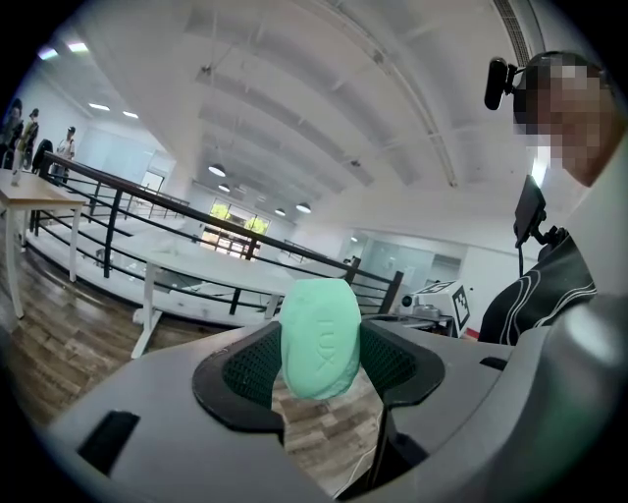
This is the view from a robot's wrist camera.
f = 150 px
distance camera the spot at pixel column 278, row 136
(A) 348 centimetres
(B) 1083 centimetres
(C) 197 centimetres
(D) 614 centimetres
A
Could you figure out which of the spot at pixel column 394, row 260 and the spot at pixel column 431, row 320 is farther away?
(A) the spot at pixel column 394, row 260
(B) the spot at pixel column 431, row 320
A
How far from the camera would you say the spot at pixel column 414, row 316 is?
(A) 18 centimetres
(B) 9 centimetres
A
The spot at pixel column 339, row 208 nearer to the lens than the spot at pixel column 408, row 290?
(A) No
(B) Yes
A
